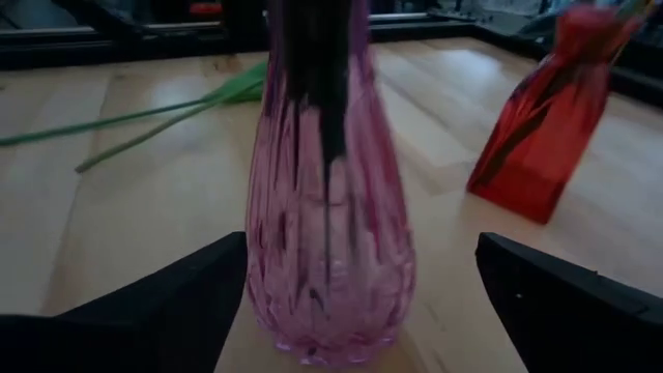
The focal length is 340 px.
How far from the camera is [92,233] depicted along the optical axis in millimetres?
177

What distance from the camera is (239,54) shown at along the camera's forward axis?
0.421 m

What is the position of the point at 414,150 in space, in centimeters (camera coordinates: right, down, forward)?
(6.2, -2.9, 25.8)

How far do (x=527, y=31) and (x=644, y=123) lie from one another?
233 millimetres

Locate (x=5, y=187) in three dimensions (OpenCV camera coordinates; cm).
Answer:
(-20.1, -0.1, 20.3)

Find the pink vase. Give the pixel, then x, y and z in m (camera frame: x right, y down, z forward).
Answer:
(329, 207), at (-0.001, 0.005, 0.098)

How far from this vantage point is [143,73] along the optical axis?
1.172ft

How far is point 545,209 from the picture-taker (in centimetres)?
19.6

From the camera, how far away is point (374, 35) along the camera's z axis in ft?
1.599

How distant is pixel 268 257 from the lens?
0.107 m

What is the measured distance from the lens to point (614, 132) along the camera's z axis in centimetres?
30.1

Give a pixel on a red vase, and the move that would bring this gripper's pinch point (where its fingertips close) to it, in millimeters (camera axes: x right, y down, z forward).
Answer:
(543, 135), offset (103, -48, 73)

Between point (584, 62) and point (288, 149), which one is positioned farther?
point (584, 62)

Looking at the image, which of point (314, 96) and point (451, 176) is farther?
point (451, 176)

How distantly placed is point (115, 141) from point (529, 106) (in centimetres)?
28.0

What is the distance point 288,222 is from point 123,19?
0.407m

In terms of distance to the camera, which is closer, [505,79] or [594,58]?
[594,58]

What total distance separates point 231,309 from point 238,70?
1.106 feet

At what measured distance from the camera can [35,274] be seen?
0.511ft
